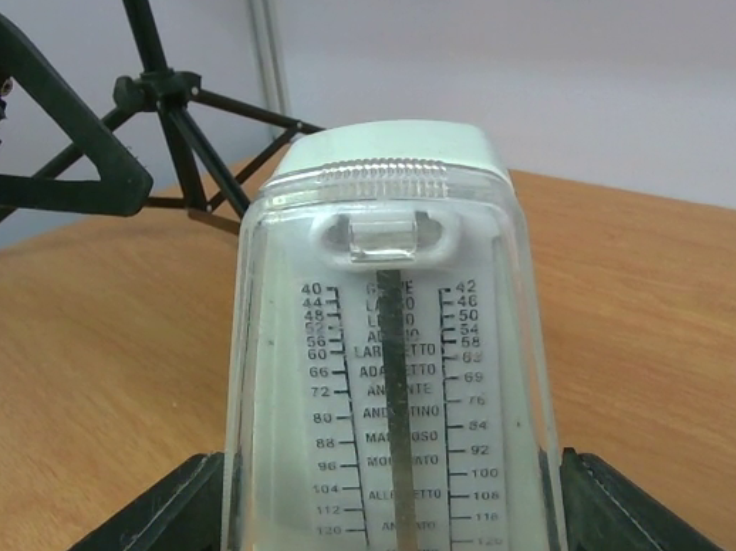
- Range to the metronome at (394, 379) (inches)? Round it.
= 3
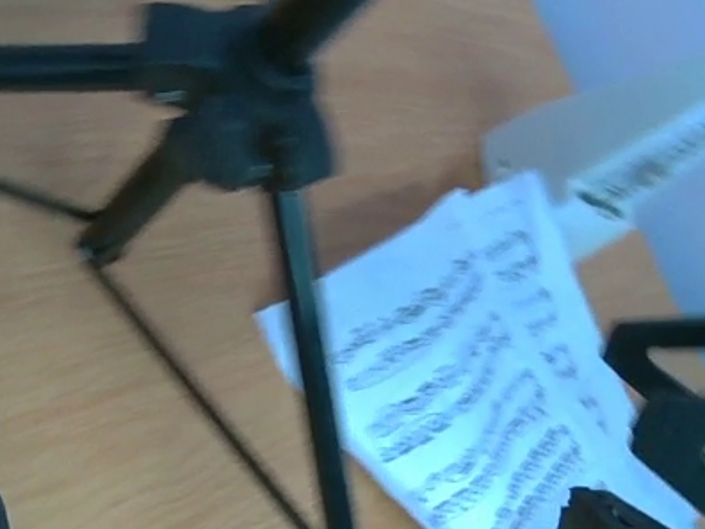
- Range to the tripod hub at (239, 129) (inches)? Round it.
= 7
